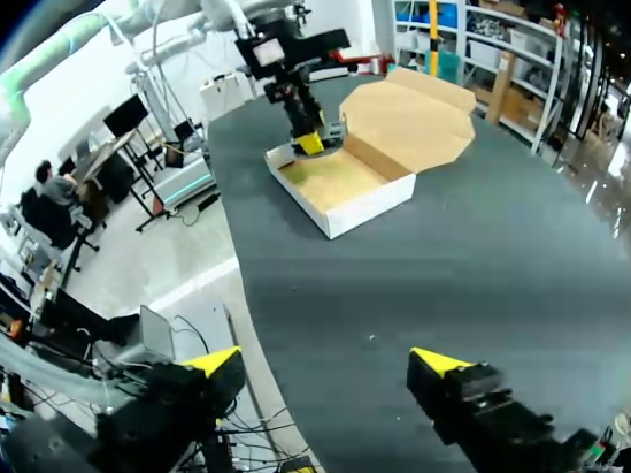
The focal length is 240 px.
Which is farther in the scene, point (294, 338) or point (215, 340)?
point (215, 340)

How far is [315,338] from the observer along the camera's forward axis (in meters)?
0.227

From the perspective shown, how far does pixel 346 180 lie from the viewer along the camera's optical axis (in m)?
0.372

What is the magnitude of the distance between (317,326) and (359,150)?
0.294m

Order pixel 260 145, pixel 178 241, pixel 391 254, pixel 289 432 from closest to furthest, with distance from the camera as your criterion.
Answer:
1. pixel 391 254
2. pixel 260 145
3. pixel 289 432
4. pixel 178 241

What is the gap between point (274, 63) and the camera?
21.1 centimetres

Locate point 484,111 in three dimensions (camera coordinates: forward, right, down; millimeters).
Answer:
(1971, 1885, -1492)

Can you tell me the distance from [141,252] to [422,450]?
199.9cm

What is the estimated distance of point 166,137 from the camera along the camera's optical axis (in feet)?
5.083

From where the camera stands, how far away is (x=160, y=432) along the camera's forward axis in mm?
39

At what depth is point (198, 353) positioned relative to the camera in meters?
0.866

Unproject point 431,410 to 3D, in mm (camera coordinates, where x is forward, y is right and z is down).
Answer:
(68, 45, 67)

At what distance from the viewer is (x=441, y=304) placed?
0.226 meters

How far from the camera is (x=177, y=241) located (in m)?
1.494

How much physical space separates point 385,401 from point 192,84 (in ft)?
10.972

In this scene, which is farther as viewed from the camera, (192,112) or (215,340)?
(192,112)

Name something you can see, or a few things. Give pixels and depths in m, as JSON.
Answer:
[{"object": "box", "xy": [340, 184], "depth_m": 0.366}]

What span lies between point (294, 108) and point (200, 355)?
1013 mm
